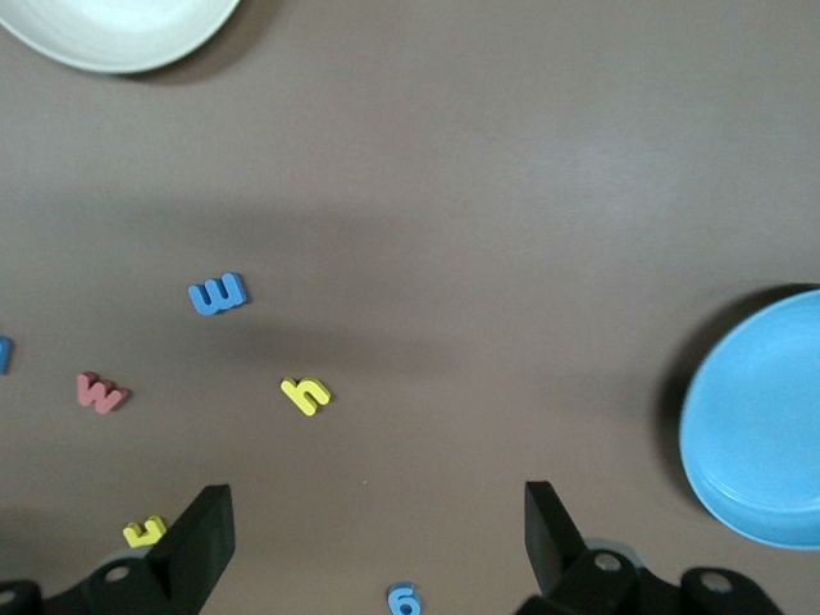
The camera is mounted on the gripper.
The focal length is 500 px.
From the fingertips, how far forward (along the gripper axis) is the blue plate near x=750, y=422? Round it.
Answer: 8 in
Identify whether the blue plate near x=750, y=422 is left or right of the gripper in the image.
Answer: right
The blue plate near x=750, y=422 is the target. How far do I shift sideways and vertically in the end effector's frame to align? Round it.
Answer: 10 in right, then 2 in down
